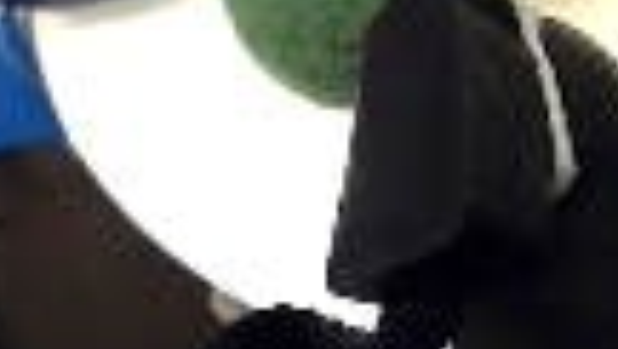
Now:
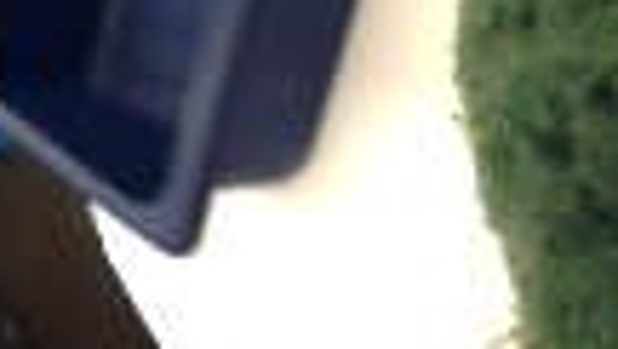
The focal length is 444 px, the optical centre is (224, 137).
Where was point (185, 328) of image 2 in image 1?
[124, 156]
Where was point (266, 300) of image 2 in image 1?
[176, 88]
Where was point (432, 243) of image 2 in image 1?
out of view
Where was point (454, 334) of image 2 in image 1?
hidden
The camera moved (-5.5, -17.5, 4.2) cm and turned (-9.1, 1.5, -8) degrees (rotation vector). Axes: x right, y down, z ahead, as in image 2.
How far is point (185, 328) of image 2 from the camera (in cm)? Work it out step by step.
Same point in image 1: (124, 156)
Lens distortion: too large to triangulate
Depth by eye: about 27.8 cm
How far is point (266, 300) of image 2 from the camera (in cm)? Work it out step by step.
Same point in image 1: (176, 88)
Lens distortion: too large to triangulate
Depth by eye: about 24.0 cm
